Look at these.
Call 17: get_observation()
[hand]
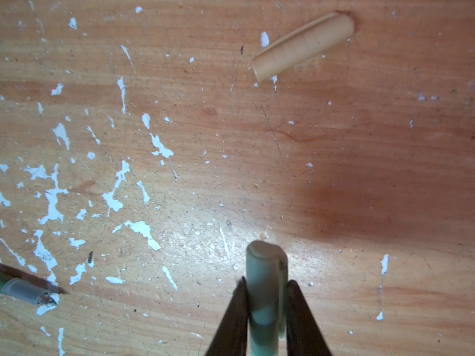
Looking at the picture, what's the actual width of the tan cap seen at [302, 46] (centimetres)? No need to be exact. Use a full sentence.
The breadth of the tan cap seen at [302, 46] is about 2cm.

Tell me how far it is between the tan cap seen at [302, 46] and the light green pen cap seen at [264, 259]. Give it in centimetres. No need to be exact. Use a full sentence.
The vector from the tan cap seen at [302, 46] to the light green pen cap seen at [264, 259] has a length of 11cm.

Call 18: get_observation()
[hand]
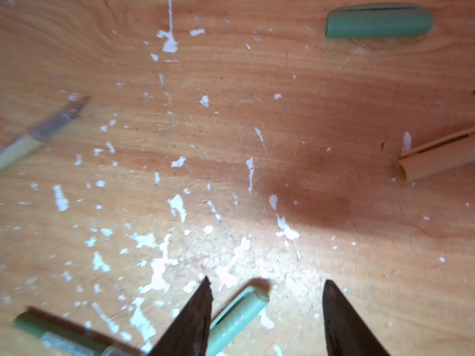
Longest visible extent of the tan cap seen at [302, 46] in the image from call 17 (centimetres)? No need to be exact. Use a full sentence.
The longest visible dimension of the tan cap seen at [302, 46] in the image from call 17 is 6cm.

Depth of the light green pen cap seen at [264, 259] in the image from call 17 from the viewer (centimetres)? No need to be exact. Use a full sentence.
From the lens, the light green pen cap seen at [264, 259] in the image from call 17 is about 8cm away.

